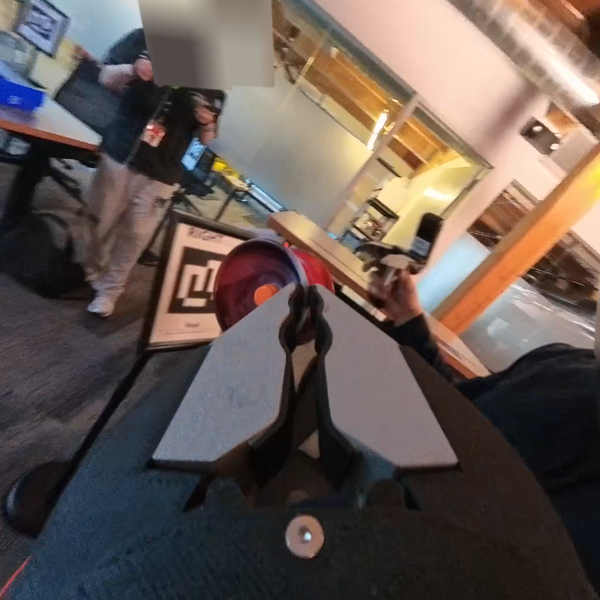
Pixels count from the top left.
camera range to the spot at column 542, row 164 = 2.85 m
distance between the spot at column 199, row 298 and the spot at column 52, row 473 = 0.93 m
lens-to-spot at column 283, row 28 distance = 3.99 m
